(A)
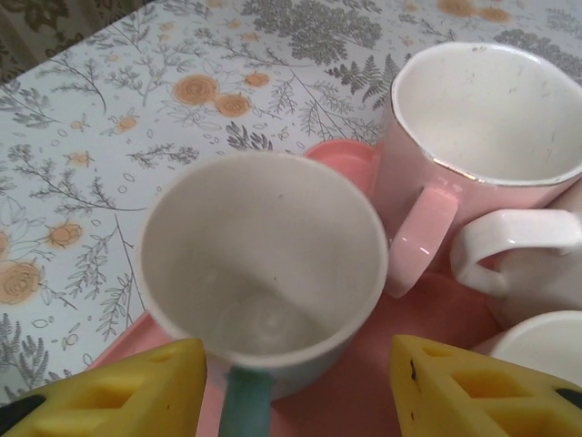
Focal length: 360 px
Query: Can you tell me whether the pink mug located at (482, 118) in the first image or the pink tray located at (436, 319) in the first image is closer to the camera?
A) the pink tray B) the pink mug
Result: B) the pink mug
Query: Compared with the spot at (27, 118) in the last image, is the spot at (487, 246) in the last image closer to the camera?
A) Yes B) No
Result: A) Yes
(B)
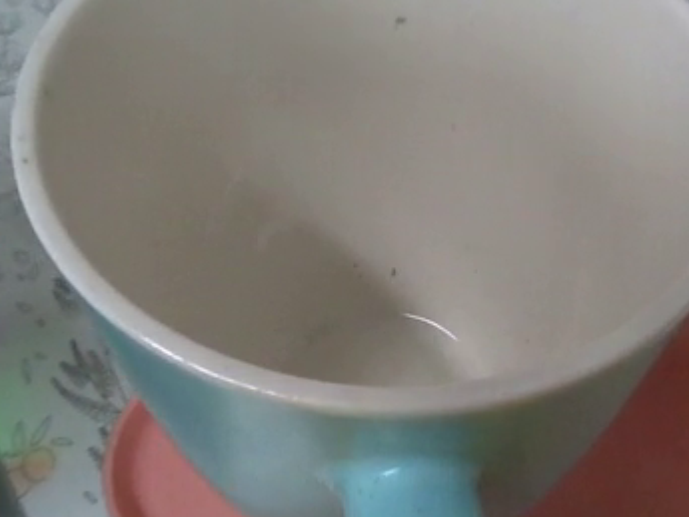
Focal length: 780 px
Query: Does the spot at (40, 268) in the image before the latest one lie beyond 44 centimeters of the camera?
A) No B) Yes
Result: A) No
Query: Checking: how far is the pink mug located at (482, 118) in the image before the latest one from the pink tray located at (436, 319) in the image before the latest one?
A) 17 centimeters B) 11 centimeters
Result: B) 11 centimeters
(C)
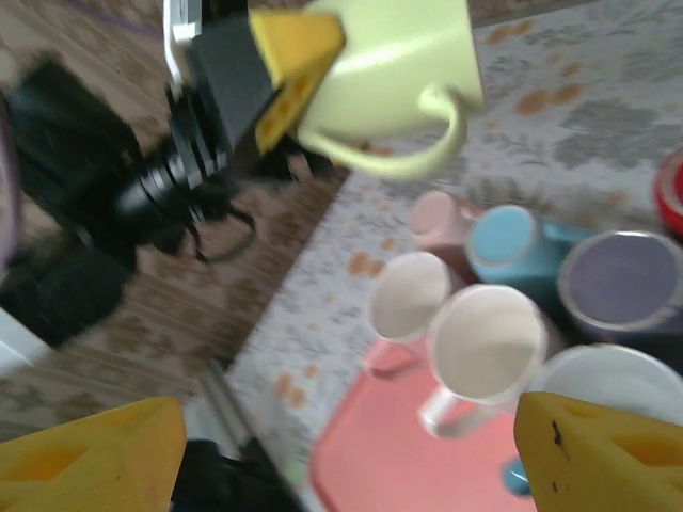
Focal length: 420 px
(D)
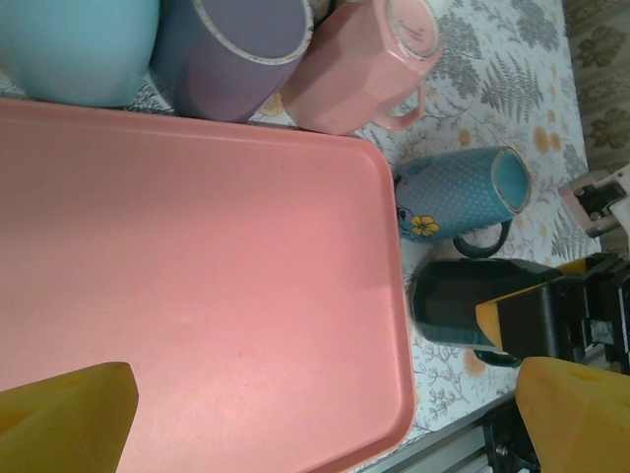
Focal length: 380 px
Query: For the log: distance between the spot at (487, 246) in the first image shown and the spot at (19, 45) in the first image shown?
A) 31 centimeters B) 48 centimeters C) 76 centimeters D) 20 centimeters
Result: B) 48 centimeters
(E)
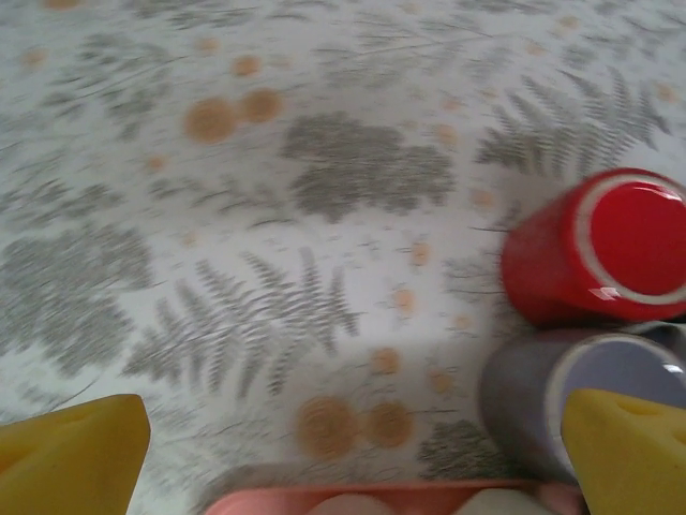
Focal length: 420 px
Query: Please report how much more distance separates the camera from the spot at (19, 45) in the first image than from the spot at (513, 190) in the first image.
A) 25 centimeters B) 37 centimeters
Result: A) 25 centimeters
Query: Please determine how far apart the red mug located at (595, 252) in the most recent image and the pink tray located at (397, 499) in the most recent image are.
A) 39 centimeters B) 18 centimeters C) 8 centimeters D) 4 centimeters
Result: B) 18 centimeters
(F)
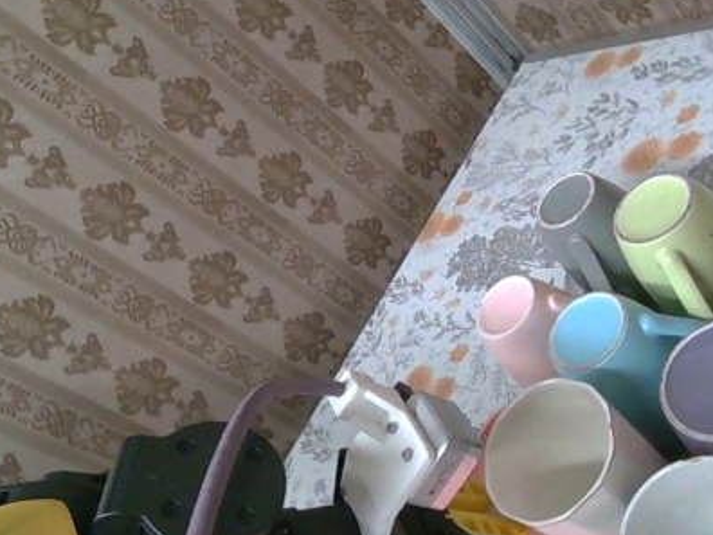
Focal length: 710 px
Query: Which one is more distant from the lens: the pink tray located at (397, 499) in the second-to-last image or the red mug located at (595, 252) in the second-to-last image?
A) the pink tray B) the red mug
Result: A) the pink tray
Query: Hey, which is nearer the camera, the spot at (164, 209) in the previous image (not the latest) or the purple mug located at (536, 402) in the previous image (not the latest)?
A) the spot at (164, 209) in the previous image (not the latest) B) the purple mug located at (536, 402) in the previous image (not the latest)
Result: B) the purple mug located at (536, 402) in the previous image (not the latest)
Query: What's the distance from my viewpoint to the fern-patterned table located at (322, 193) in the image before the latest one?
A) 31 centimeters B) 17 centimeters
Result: A) 31 centimeters
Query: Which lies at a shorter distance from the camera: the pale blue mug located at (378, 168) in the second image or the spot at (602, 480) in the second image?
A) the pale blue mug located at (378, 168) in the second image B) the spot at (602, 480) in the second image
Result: A) the pale blue mug located at (378, 168) in the second image
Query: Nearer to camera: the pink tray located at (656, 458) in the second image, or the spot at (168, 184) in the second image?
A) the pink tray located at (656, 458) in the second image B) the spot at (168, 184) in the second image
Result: B) the spot at (168, 184) in the second image
